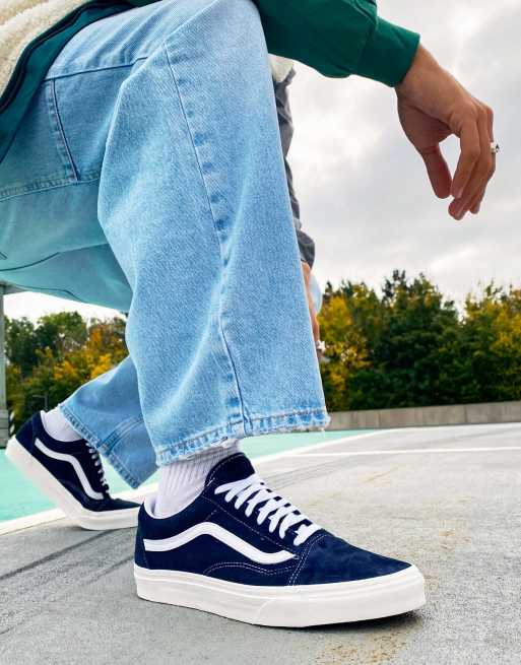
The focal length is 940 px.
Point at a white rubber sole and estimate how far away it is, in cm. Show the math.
Position in the image: (286, 598)
Endpoints: (138, 594), (425, 600)
Size in pixels = √((425 - 138)² + (600 - 594)²) = 287 px
Actual size ≈ 26.3 cm
Depth = focal length × actual size / size in pixels = 940 × 26.3 / 287 = 86.1 cm
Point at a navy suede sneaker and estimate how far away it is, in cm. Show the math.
Position in the image: (264, 560)
Endpoints: (138, 530), (422, 597)
Size in pixels = √((422 - 138)² + (597 - 530)²) = 292 px
Actual size ≈ 28.7 cm
Depth = focal length × actual size / size in pixels = 940 × 28.7 / 292 = 92.4 cm
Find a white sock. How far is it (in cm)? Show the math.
Position in the image: (187, 479)
Endpoints: (153, 510), (237, 440)
Size in pixels = √((237 - 153)² + (510 - 440)²) = 109 px
Actual size ≈ 11.5 cm
Depth = focal length × actual size / size in pixels = 940 × 11.5 / 109 = 99.2 cm
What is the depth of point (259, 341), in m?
0.896
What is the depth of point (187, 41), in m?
0.964
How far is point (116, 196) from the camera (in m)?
0.990
